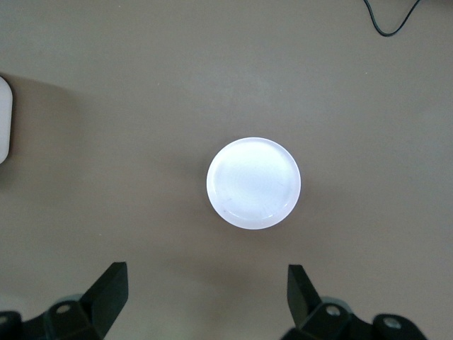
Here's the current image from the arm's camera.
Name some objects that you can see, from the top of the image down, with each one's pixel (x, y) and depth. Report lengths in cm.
white plastic object: [6, 93], 54.1 cm
white plastic object: [253, 183], 55.5 cm

